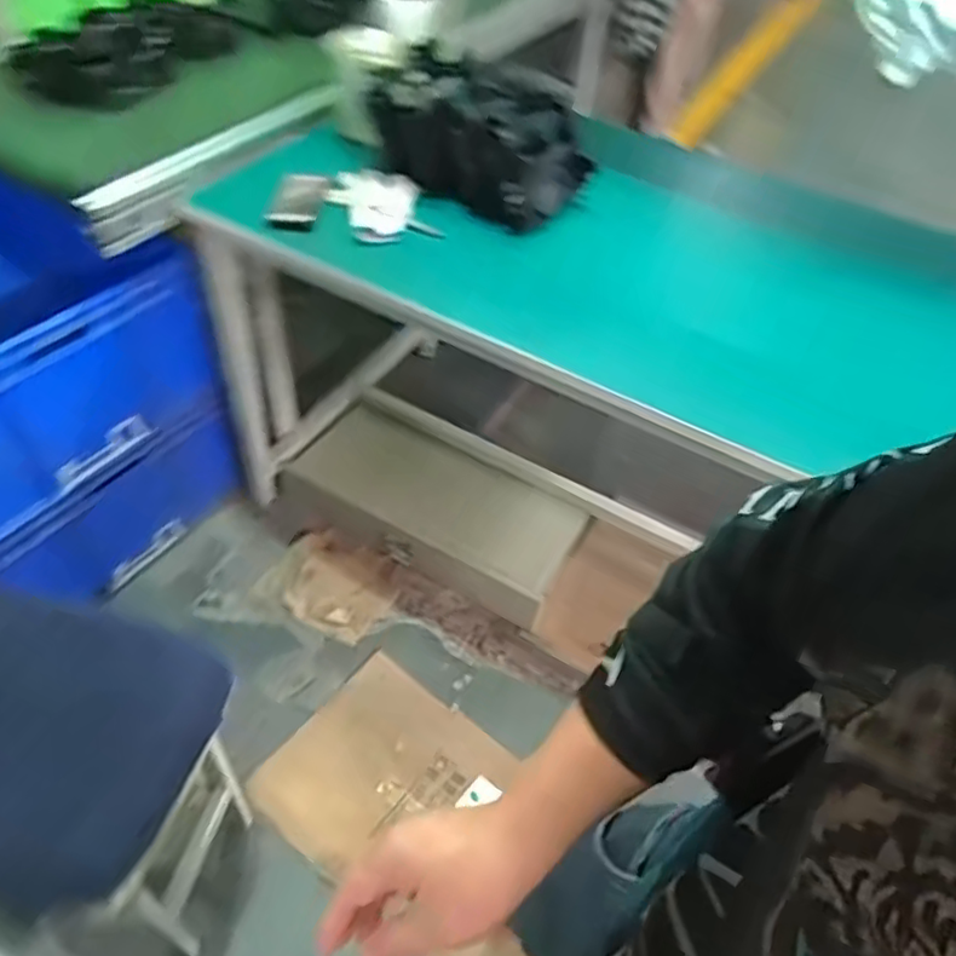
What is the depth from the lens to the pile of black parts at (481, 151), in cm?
124.1
